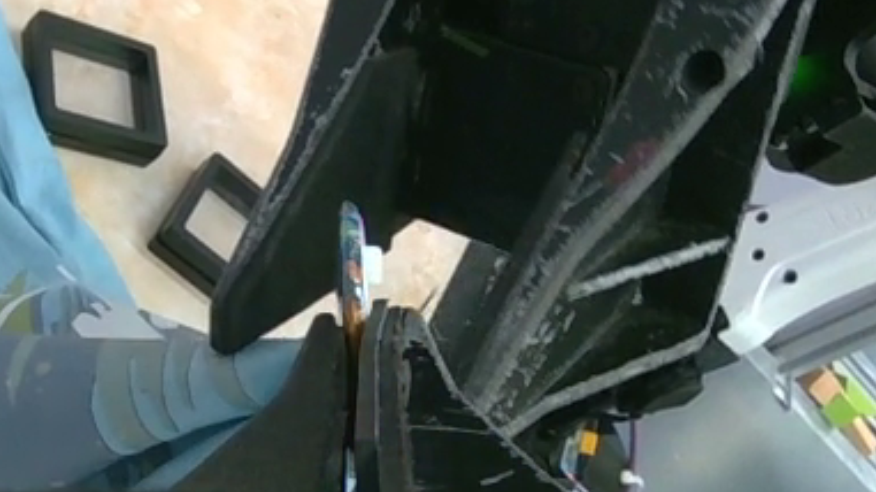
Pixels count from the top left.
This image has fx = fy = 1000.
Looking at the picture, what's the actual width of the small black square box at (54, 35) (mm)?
73 mm.
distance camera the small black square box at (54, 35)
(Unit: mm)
518 mm.
